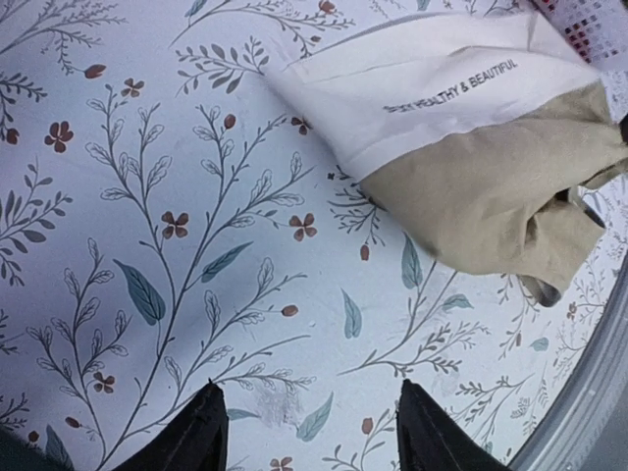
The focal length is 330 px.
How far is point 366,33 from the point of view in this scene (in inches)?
7.38

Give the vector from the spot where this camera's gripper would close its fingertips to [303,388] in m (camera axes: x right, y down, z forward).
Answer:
(-0.004, 0.029, 0.066)

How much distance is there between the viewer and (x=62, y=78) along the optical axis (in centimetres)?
13.2

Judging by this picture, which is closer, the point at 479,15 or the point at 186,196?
the point at 186,196

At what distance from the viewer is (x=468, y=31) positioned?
0.215m

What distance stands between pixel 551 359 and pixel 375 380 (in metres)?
0.182

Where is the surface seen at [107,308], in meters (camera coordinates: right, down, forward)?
(-0.096, 0.036, 0.135)

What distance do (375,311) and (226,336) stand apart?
0.079m

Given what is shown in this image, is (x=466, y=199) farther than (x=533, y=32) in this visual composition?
No

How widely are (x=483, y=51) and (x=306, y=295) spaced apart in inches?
8.62

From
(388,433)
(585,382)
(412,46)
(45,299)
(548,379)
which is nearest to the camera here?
(45,299)

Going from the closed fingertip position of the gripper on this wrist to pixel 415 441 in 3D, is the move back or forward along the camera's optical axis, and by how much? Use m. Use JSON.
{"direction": "back", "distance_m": 0.017}

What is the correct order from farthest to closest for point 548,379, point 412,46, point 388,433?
point 548,379
point 412,46
point 388,433

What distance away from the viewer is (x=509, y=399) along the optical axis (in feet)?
0.669

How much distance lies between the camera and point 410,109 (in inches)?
7.19

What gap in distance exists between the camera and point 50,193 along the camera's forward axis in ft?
0.423

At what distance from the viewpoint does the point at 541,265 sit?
0.187 metres

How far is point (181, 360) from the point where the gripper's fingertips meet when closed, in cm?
8.0

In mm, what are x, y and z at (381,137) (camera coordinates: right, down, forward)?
(33, -44, 151)

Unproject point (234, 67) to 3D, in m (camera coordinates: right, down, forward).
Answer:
(-0.041, -0.087, 0.161)

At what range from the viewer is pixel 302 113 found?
0.554ft

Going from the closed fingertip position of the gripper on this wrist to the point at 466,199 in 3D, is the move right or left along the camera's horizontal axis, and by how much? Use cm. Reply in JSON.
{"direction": "right", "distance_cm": 7.3}

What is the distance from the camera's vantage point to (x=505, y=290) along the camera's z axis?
0.676ft

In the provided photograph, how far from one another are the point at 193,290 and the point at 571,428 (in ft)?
1.266

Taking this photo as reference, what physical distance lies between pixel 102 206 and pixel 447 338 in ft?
0.674

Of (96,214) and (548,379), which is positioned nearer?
(96,214)

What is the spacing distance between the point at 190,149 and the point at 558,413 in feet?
1.247
